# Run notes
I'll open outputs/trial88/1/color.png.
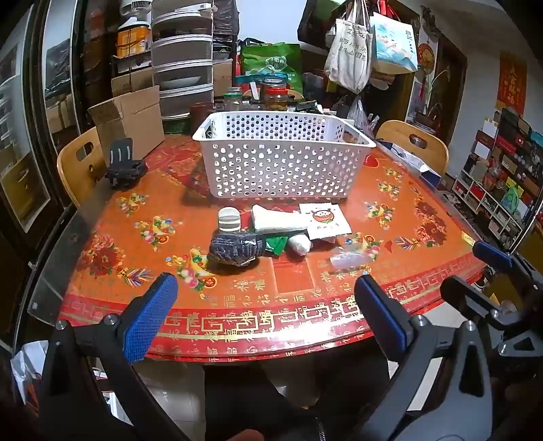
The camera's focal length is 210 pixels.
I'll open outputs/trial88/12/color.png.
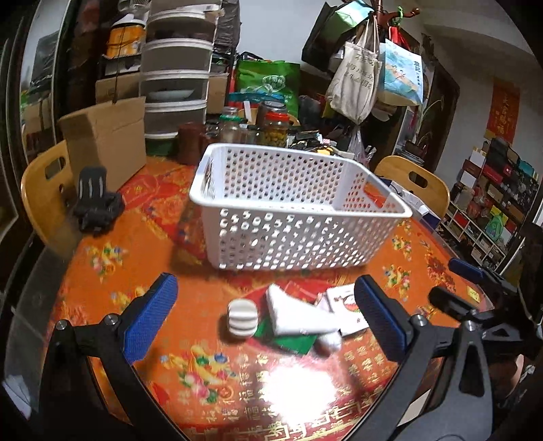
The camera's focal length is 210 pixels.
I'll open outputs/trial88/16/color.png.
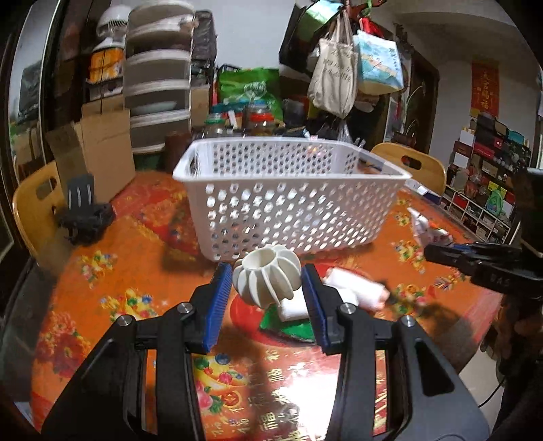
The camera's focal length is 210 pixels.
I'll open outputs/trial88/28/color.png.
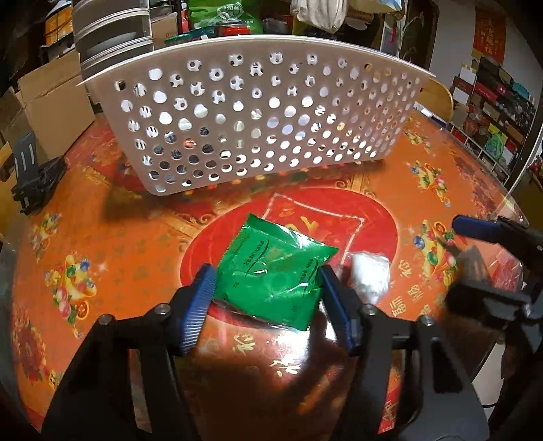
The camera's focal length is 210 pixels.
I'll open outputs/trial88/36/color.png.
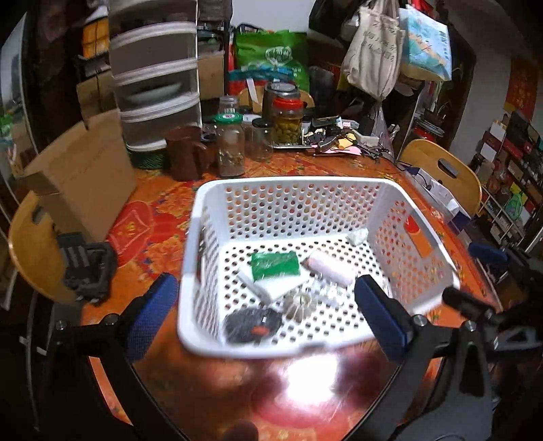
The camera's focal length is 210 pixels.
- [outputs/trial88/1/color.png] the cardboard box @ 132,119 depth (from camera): 43.2 cm
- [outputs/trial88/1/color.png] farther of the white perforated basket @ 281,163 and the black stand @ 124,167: the black stand
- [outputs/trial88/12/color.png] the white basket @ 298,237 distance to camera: 24.2 cm
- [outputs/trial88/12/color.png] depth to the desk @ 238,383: 16.4 cm
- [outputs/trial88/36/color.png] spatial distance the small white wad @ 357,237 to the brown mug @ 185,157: 39.5 cm
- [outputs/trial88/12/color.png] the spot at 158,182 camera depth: 46.0 cm
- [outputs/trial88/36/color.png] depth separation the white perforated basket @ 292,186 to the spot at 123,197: 10.4 cm
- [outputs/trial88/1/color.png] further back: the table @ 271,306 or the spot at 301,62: the spot at 301,62
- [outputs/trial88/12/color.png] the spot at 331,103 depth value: 89.6 cm
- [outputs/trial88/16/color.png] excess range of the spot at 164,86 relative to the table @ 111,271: 25.2 cm
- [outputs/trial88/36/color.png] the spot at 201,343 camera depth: 12.9 cm
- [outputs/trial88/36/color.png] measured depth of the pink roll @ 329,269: 28.7 cm
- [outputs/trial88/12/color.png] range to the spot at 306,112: 121.0 cm
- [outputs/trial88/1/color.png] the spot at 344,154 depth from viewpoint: 31.5 cm
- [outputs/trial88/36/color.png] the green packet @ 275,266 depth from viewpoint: 28.2 cm
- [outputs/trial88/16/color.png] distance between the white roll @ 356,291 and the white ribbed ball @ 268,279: 12.7 cm
